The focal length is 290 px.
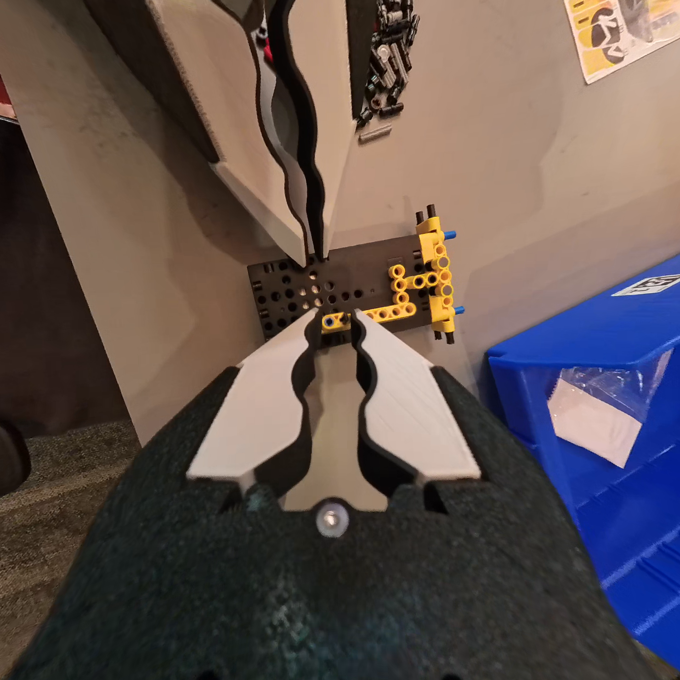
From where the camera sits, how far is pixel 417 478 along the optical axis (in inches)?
2.52

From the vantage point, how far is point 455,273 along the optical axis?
21.7cm

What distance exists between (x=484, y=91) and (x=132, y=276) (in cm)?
26.9

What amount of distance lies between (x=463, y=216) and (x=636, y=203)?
0.556 feet

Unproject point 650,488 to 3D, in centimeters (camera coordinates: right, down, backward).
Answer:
(28.6, 13.8, -26.4)

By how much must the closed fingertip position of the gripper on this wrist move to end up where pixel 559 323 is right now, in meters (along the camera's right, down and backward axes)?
(0.167, 0.002, -0.065)

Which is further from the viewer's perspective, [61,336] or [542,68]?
[61,336]

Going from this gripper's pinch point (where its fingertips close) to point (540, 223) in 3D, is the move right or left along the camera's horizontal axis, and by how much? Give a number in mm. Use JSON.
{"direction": "right", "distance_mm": 161}

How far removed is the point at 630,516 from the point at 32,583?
56.11 inches

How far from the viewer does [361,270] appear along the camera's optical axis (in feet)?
0.561

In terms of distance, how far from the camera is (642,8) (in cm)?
22.4

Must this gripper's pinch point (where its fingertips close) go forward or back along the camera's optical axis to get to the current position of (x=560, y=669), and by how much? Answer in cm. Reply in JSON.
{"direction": "back", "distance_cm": 11.5}

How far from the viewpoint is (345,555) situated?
1.89 inches

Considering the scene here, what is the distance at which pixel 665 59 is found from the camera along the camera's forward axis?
23.5 cm

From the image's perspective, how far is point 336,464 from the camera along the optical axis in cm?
21.4

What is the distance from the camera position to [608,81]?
22.6 cm

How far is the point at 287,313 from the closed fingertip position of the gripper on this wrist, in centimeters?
3.5

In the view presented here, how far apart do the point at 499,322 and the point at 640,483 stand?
22.1 centimetres

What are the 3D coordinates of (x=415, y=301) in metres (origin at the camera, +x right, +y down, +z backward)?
(0.047, -0.024, -0.178)

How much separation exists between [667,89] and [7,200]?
559 millimetres

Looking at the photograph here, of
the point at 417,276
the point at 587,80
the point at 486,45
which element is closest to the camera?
the point at 417,276

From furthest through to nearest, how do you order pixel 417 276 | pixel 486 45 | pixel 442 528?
pixel 486 45 > pixel 417 276 > pixel 442 528

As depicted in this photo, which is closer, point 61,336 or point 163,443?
point 163,443

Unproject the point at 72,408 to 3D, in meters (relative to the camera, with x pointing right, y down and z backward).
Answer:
(-0.260, 0.067, -0.278)

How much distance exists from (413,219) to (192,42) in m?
0.153

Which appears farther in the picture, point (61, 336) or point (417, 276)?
point (61, 336)

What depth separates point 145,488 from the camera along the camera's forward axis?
2.39 inches
